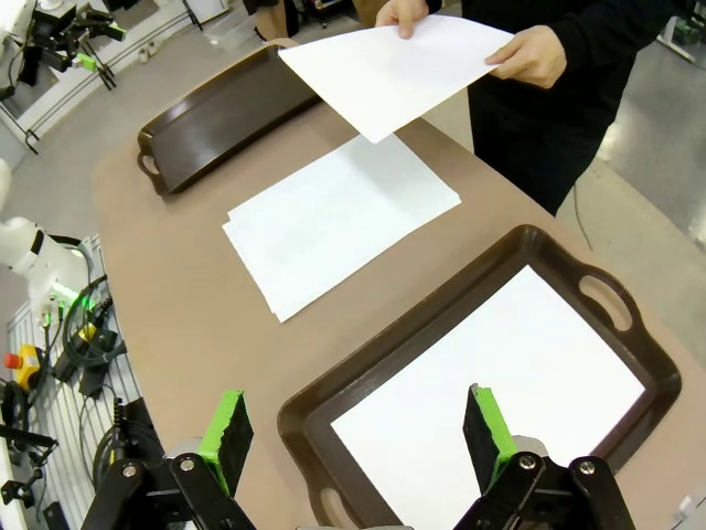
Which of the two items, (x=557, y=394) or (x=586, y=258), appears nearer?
(x=557, y=394)

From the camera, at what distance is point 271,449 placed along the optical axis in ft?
1.40

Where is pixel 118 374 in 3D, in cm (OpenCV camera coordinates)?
(-47.3, 19.4, 68.3)

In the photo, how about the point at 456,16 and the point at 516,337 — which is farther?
the point at 456,16

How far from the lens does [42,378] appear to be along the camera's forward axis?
2.334 ft

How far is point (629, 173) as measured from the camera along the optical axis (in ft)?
4.95

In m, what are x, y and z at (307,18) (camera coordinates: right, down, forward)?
(-0.390, -2.114, 2.754)

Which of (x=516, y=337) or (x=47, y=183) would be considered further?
(x=47, y=183)

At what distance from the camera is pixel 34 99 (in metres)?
2.93

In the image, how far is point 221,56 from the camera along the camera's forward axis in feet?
9.07

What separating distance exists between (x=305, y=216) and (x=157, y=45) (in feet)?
13.29

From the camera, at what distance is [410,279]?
0.49m

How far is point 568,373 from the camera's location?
1.273 feet

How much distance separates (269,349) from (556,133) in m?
0.59

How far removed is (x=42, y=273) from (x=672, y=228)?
7.178 feet

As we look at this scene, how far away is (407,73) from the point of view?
443 mm

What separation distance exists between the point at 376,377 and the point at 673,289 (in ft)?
4.82

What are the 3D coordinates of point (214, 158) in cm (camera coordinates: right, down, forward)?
(-24.4, -20.7, 64.3)

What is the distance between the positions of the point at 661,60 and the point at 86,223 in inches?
160.05

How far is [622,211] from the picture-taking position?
4.677 ft

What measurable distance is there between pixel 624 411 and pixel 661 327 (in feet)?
0.37

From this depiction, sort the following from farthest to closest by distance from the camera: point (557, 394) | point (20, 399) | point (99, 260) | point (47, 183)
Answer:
1. point (47, 183)
2. point (99, 260)
3. point (20, 399)
4. point (557, 394)

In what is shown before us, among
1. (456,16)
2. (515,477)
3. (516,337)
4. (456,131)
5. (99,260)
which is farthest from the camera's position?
(456,16)
